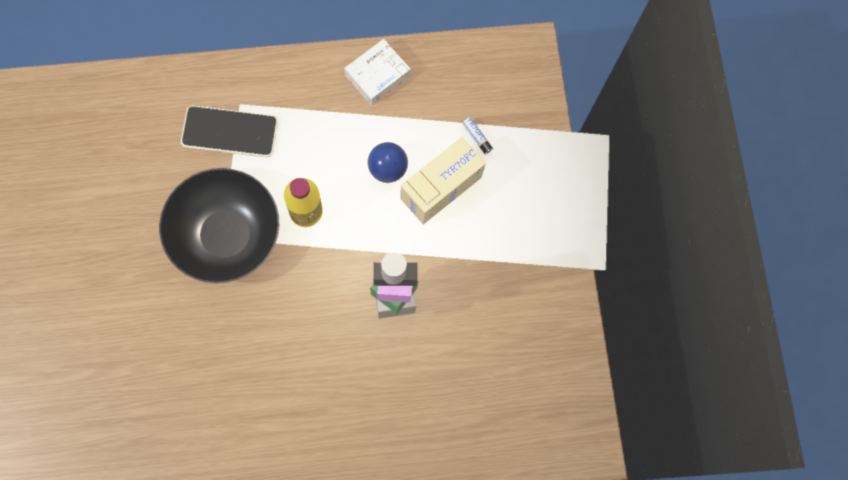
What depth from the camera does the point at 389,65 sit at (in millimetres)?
1636

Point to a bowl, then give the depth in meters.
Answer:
(219,225), 1.582 meters

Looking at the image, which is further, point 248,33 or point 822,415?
point 248,33

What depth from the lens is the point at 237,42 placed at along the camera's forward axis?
2.444 metres

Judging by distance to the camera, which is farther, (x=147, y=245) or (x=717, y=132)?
(x=147, y=245)

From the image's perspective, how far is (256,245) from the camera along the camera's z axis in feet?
5.151

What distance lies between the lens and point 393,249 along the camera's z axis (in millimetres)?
1588

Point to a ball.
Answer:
(387,162)

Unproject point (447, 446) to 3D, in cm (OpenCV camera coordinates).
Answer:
(3.6, 31.7, 151.2)

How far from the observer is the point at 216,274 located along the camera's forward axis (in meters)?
1.539

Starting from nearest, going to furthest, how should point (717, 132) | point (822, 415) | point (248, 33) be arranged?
point (717, 132) < point (822, 415) < point (248, 33)

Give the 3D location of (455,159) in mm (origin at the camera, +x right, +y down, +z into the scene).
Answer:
(50, -127, 1553)

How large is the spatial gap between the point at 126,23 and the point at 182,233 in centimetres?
108.9

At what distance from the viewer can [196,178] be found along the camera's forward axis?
1.552 meters

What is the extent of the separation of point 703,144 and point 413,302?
0.503 meters

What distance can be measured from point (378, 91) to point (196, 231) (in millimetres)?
373

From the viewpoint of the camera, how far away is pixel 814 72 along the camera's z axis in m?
2.485

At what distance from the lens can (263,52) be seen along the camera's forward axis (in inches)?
65.61

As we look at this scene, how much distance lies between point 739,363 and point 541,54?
614 millimetres
